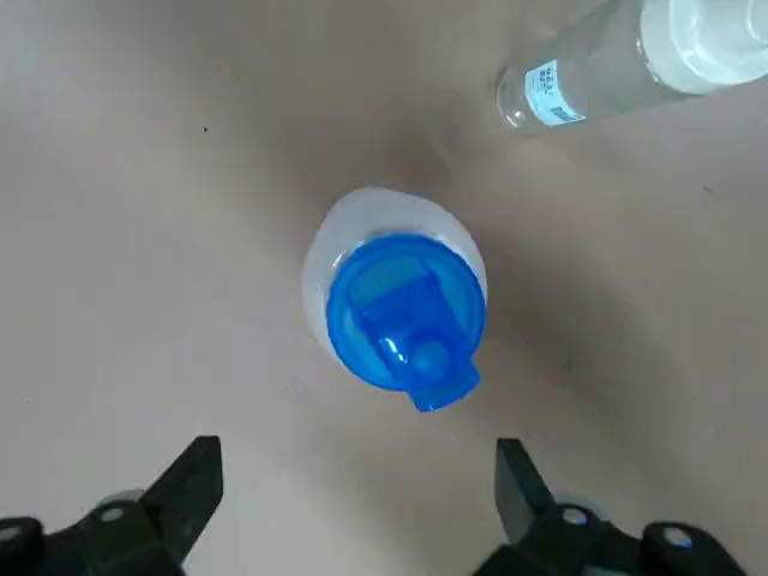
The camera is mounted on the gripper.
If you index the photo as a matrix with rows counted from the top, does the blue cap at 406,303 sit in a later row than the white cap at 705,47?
yes
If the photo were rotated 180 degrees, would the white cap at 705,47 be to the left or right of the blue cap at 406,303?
left
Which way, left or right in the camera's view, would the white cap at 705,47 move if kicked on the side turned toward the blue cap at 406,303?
right
